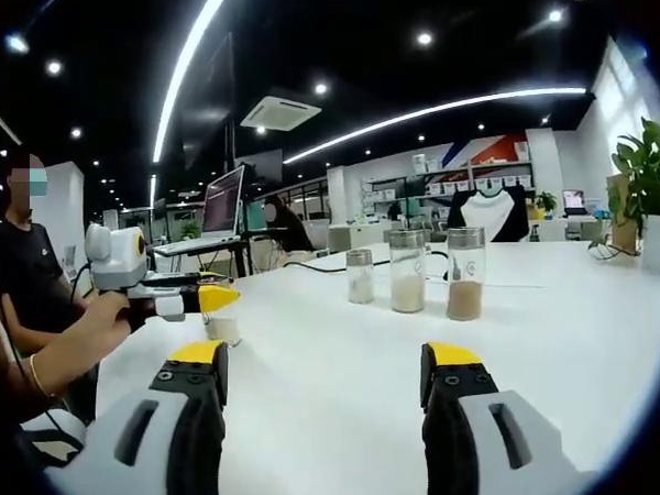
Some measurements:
The front-to-back separation from point x=399, y=396 back to point x=358, y=299 is 0.231 meters.
Between point x=337, y=439 and point x=296, y=114, the nearer to the camera turns out to be point x=337, y=439.
Point x=198, y=351 lies at roughly 0.087 meters from the camera.
From where the picture was taken, point x=183, y=211 is about 4.650 meters away.
Along the camera's viewing axis, point x=251, y=359 is 0.237 meters out.
